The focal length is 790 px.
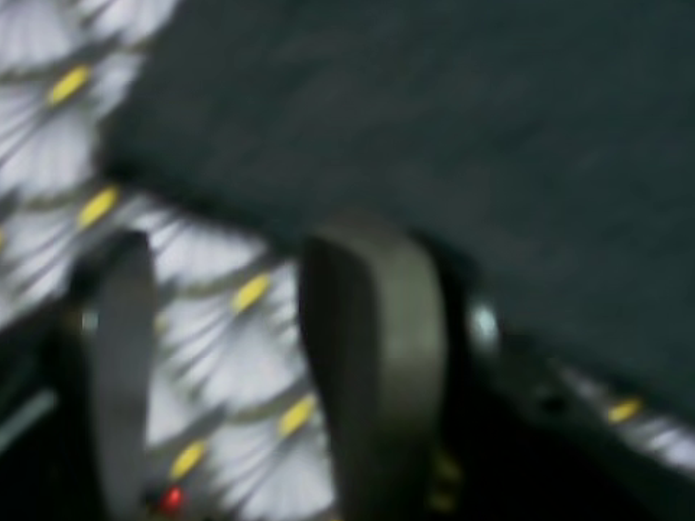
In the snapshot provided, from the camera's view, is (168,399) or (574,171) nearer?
(168,399)

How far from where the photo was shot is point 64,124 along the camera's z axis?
16.7 cm

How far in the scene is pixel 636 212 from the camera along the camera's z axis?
0.202 m

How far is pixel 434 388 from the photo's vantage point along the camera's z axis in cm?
8.9

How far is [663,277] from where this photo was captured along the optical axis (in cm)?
20.4

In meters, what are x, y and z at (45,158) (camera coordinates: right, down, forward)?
(-0.065, -0.022, 0.166)

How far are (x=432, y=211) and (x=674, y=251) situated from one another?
0.063m

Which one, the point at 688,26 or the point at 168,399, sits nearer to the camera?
the point at 168,399

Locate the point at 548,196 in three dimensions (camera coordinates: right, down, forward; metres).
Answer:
(0.047, -0.015, 0.196)

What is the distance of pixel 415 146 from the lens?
188 millimetres

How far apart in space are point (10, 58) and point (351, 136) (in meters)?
0.076

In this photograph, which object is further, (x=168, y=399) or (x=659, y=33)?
(x=659, y=33)

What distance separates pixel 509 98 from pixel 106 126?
0.093 m

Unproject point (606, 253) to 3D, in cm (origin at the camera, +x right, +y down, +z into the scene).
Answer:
(6.2, -0.1, 20.0)

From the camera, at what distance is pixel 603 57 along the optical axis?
201mm

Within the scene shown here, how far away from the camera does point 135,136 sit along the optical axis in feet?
0.559

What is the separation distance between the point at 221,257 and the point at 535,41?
0.295 ft

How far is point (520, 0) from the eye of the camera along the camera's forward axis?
0.641 feet

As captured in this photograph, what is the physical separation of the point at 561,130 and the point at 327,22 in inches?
2.42

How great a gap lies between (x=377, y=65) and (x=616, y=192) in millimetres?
66

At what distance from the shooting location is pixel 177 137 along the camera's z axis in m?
0.173
